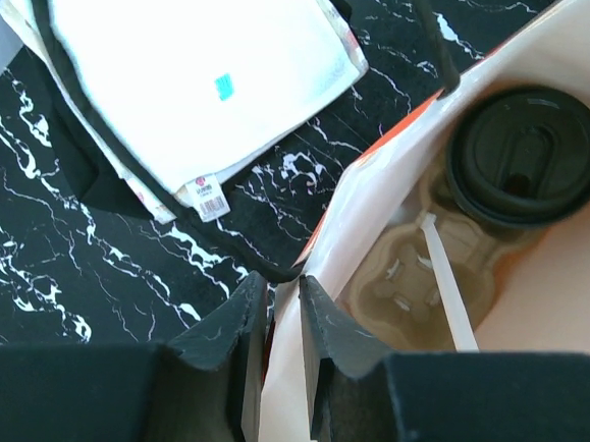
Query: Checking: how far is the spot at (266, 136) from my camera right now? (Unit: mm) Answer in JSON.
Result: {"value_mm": 378}
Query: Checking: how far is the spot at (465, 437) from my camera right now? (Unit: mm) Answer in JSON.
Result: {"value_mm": 30}
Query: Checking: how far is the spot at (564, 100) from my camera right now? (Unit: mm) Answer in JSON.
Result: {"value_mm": 230}
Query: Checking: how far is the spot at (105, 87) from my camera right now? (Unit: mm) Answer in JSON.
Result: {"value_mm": 378}
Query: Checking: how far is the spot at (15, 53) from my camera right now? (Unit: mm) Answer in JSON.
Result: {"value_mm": 437}
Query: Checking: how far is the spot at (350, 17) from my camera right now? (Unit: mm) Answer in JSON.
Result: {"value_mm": 389}
